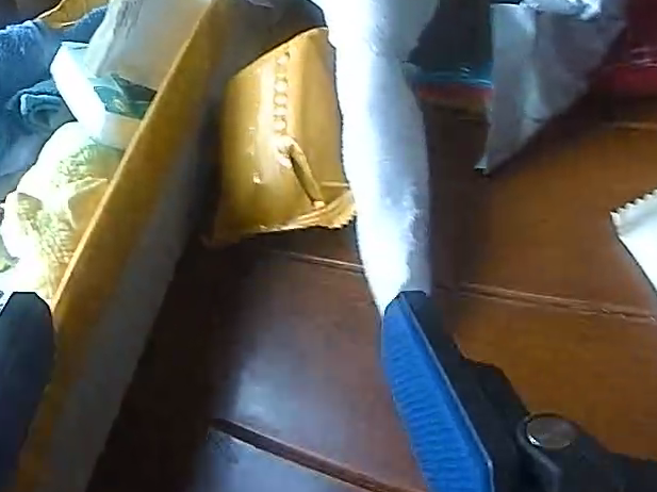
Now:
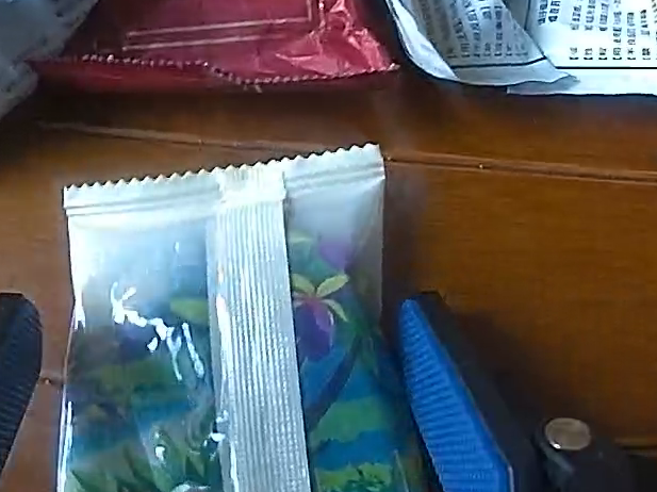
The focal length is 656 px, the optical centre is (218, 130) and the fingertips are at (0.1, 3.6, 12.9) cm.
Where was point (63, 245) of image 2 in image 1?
[615, 212]
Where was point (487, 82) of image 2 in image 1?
out of view
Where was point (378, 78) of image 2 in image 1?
out of view
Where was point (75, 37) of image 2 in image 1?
[609, 51]
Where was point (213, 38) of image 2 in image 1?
out of view
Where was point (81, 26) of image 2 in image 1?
[614, 42]
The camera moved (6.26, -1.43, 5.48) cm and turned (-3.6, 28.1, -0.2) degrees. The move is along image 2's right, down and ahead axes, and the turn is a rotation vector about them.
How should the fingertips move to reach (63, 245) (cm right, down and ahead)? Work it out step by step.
Match in image 1: (615, 212)
Lens distortion: too large to triangulate
Estimated depth ≈ 15.0 cm
Right of the camera ≈ -3.7 cm
Down from the camera ≈ 2.7 cm
From the fingertips = (right, down, depth) - fingertips = (-3.7, 2.7, 15.0) - (0.1, 3.6, 12.9) = (-3.8, -0.9, 2.1) cm
Between the fingers? no
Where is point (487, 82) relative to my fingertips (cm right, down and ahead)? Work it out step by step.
Match in image 1: out of view, so can't triangulate
Estimated depth ≈ 14.2 cm
Right of the camera ≈ 6.2 cm
Down from the camera ≈ -1.1 cm
From the fingertips = (right, down, depth) - fingertips = (6.2, -1.1, 14.2) - (0.1, 3.6, 12.9) = (6.1, -4.7, 1.3) cm
Between the fingers? no
